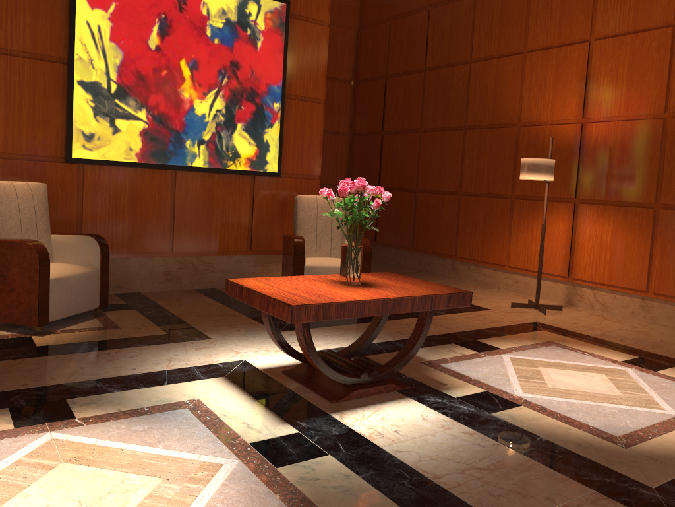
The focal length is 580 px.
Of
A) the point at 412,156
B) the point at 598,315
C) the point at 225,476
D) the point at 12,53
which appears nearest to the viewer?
the point at 225,476

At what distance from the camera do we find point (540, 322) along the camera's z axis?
509 cm

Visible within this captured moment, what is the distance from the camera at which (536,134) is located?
6293mm

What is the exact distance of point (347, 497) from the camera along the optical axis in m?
2.04

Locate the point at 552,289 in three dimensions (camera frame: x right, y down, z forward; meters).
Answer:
(2.27, 0.63, 6.18)

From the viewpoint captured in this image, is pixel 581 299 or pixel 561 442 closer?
pixel 561 442

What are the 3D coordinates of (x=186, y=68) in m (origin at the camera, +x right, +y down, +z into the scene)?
(-1.36, -1.45, 5.26)

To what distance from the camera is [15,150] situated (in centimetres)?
462

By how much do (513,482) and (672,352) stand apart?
9.16 feet

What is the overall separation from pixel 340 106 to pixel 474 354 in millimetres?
5740

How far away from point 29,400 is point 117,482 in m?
0.94

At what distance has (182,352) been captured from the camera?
3594 mm

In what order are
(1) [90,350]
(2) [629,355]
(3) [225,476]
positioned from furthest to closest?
(2) [629,355] → (1) [90,350] → (3) [225,476]

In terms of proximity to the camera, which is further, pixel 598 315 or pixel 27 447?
pixel 598 315

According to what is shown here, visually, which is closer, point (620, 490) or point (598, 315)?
point (620, 490)

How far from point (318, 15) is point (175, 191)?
236 cm

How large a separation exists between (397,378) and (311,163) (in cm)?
329

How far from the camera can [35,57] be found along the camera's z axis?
183 inches

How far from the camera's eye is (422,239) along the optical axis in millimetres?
7754

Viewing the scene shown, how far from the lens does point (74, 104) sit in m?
4.77

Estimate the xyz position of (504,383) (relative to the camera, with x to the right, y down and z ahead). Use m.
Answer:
(0.97, 0.88, 3.38)

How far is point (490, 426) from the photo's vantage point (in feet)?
8.99

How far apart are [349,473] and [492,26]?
19.4 feet
